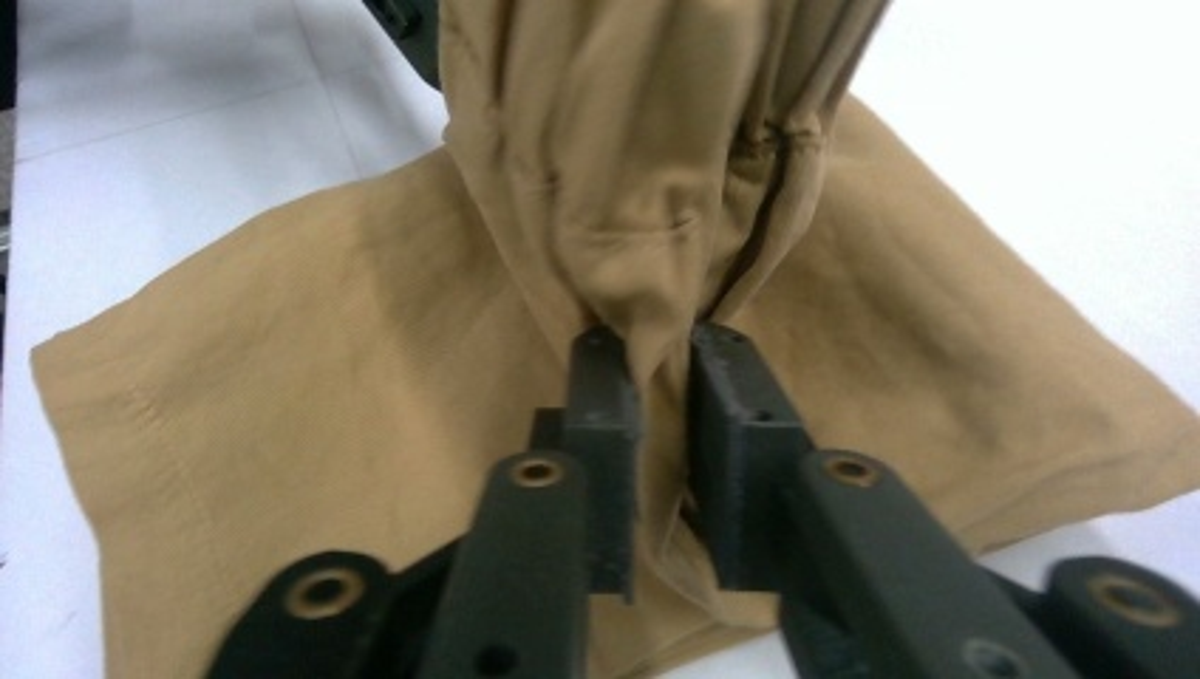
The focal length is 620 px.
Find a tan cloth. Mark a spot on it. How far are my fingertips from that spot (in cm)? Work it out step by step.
Where the fingertips would meet: at (647, 374), depth ~ 11.2 cm
Tan cloth: at (290, 403), depth ~ 15.3 cm
Ahead = object depth - fingertip depth = 15.3 - 11.2 = 4.1 cm
Right of the fingertips ~ -8.6 cm
Down from the fingertips ~ 1.0 cm
Straight-line distance = sqrt(ahead**2 + right**2 + down**2) = sqrt(4.1**2 + (-8.6)**2 + 1.0**2) = 9.6 cm
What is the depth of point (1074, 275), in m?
0.186
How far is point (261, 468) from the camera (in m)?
0.142
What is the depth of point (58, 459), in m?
0.153
